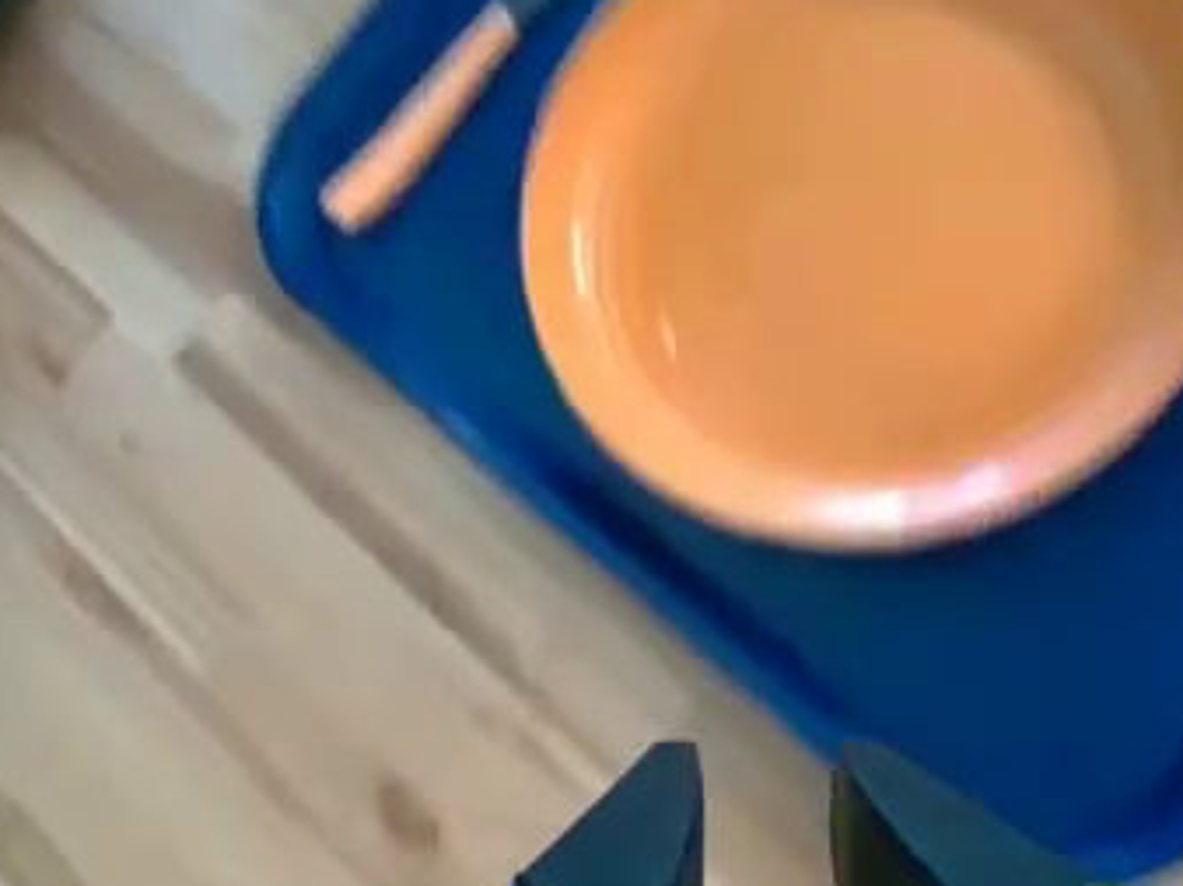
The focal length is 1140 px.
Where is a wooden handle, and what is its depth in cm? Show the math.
Position in the image: (386, 162)
Edges: (334, 223), (514, 21)
Span in the image = √((514 − 334)² + (223 − 21)²) = 271 px
Actual span ≈ 11.2 cm
Distance from the camera = focal length × actual span / span in the image = 1140 × 11.2 / 271 = 47.1 cm
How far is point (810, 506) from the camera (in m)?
0.39
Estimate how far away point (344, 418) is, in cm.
47.5
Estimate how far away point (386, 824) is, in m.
0.44
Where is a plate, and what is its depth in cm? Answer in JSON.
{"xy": [894, 173], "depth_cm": 41.9}
